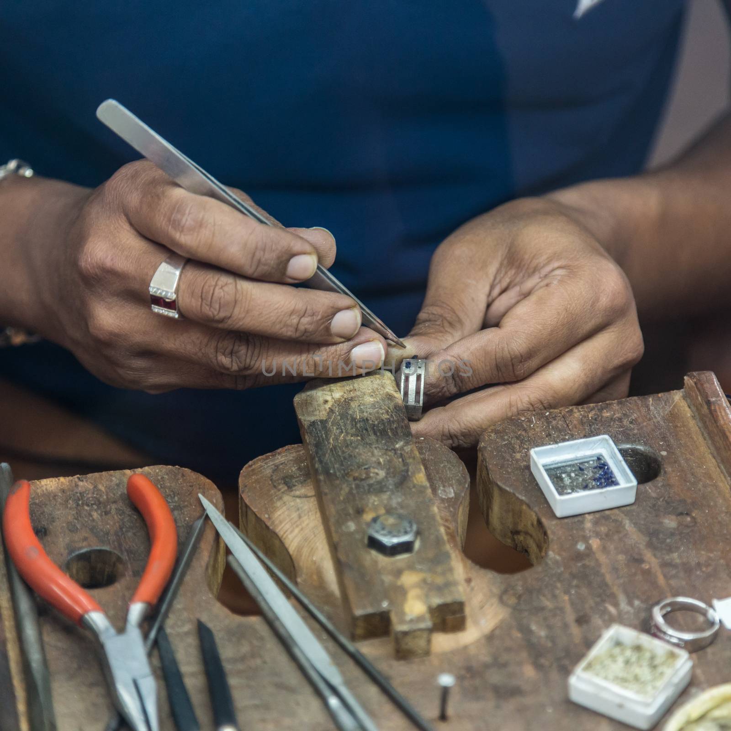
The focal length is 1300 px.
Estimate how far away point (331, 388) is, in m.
0.538
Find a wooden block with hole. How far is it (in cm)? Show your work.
Pixel: (371, 501)
Edge pixels: (338, 381), (422, 655)
Size in pixels = sqrt((422 - 338)^2 + (655 - 381)^2) = 287 px
True size: about 10.5 cm
Distance from the camera = focal length * true size / size in pixels = 1300 * 10.5 / 287 = 47.6 cm
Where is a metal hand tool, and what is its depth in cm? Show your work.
Pixel: (213, 191)
Edge pixels: (101, 103), (404, 344)
Size in pixels = sqrt((404 - 101)^2 + (344 - 103)^2) = 387 px
True size: about 14.5 cm
Distance from the camera = focal length * true size / size in pixels = 1300 * 14.5 / 387 = 48.7 cm
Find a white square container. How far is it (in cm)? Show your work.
Pixel: (594, 492)
Edge pixels: (531, 464), (637, 488)
Size in pixels = sqrt((637 - 531)^2 + (488 - 464)^2) = 109 px
True size: about 4.1 cm
Distance from the camera = focal length * true size / size in pixels = 1300 * 4.1 / 109 = 48.9 cm
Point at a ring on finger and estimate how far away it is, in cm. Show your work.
Pixel: (166, 287)
Edge pixels: (162, 314), (172, 254)
Size in pixels = sqrt((172 - 162)^2 + (314 - 254)^2) = 61 px
True size: about 2.5 cm
Distance from the camera = focal length * true size / size in pixels = 1300 * 2.5 / 61 = 53.3 cm
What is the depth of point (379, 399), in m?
0.529
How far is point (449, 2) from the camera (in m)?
0.638
